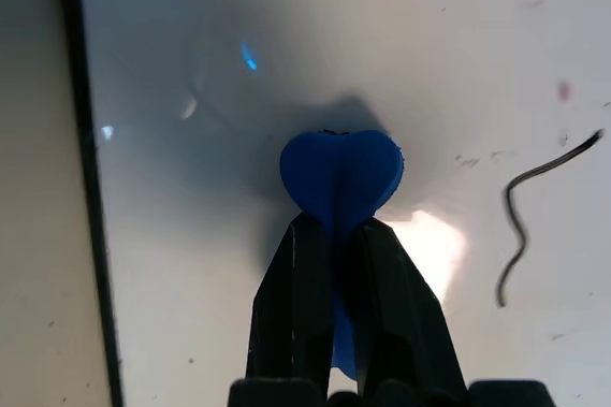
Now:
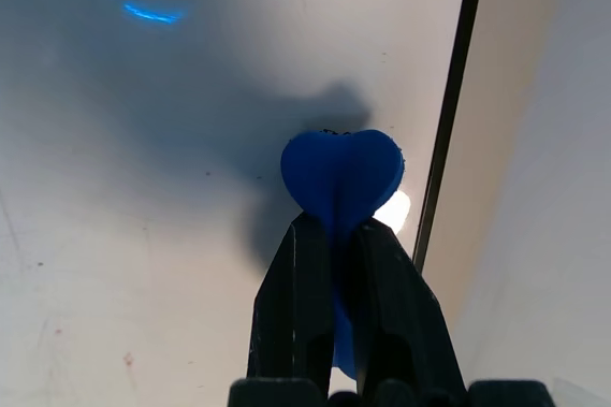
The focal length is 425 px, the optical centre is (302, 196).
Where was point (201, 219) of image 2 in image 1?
[471, 310]
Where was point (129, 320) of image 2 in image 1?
hidden
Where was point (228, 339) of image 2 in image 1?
out of view
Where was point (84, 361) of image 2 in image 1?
out of view
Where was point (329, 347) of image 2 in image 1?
on the gripper
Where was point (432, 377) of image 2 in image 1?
on the gripper
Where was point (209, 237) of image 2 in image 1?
[474, 327]
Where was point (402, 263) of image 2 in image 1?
on the gripper
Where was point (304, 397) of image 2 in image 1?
on the gripper
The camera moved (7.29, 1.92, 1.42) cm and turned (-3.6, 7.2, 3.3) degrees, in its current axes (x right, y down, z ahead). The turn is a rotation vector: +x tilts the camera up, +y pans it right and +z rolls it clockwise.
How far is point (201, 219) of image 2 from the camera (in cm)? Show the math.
Same point in image 1: (471, 310)
Lens distortion: small
Without the rotation = (471, 310) rotated by (3.6, -7.2, -3.3) degrees = (415, 270)
Disparity in x = 415 - 201 = 214 px
Pixels from centre = 415 - 302 = 113 px
Depth = (focal length * move right - pixels from centre * move ahead) / disparity = (425 * 7.29 - 113 * 1.42) / 214 = (3098.25 - 160.46) / 214 = 2937.79 / 214 = 13.7 cm
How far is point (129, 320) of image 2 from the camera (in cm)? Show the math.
Same point in image 1: hidden, so can't triangulate
Depth ≈ 14.5 cm
